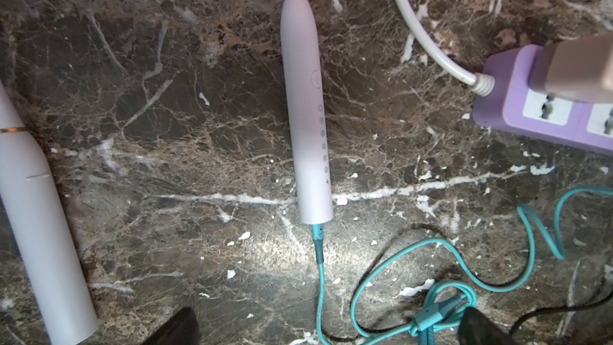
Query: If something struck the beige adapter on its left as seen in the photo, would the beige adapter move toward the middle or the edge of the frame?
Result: The edge
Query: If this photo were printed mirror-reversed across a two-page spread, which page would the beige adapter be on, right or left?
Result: Left
